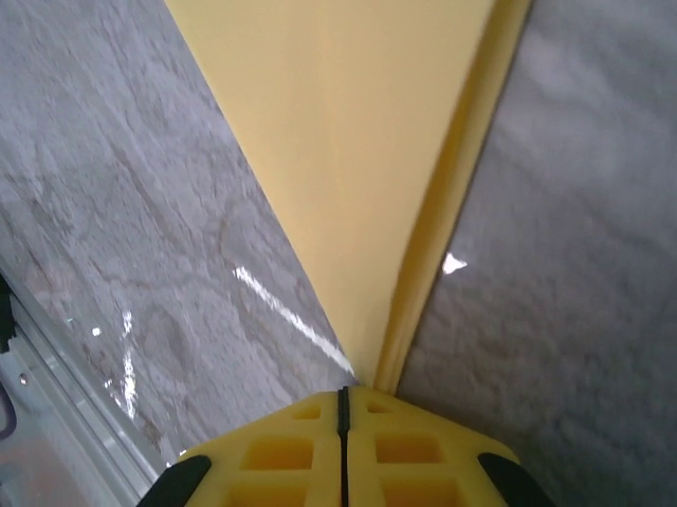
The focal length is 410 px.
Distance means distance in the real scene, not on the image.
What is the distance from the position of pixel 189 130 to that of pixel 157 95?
16 millimetres

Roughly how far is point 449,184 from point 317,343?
51 millimetres

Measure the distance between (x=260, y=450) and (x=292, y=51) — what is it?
2.88 inches

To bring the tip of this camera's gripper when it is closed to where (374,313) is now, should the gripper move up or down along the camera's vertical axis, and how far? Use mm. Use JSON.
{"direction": "up", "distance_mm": 24}

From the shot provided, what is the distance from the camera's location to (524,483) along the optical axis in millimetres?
55

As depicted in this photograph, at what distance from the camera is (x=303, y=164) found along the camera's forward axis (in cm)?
8.5

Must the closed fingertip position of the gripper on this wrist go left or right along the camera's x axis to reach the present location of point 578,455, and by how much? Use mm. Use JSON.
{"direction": "right", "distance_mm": 38}

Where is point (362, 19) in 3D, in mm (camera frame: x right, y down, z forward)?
(4, -39, 68)

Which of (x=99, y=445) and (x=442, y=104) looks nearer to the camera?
(x=442, y=104)

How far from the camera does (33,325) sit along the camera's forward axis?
10.26 inches

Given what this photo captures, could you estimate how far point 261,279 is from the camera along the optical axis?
10.5 centimetres

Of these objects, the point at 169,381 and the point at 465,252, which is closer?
the point at 465,252

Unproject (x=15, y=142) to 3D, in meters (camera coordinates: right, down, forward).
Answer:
(-0.150, -0.052, 0.189)

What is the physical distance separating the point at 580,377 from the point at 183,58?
0.11 m

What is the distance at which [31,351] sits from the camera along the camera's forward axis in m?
0.28

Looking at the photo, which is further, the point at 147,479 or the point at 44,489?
the point at 44,489

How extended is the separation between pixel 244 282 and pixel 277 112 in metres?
0.05

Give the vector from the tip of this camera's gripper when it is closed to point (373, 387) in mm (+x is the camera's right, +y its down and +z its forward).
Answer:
(6, -7, -4)

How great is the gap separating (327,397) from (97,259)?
12.9cm

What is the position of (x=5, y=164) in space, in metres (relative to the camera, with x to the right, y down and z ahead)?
(-0.168, -0.045, 0.206)

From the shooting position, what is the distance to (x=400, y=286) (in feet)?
0.26

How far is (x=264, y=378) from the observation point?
0.381 ft

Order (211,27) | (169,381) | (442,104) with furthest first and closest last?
(169,381) > (211,27) > (442,104)

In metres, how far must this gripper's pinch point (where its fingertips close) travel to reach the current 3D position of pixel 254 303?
0.04

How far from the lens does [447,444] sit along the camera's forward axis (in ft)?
0.22

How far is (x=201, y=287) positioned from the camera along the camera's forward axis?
12.4 centimetres

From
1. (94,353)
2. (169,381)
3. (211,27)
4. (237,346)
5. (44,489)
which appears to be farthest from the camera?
(44,489)
